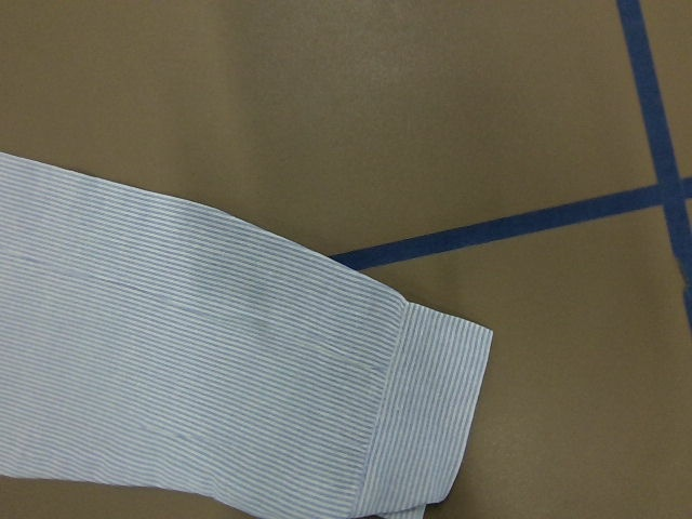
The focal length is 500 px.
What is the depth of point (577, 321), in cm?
23.4
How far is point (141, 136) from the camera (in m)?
0.258
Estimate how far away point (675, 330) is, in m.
0.229
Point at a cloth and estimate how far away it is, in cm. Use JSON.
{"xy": [186, 350], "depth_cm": 25.0}
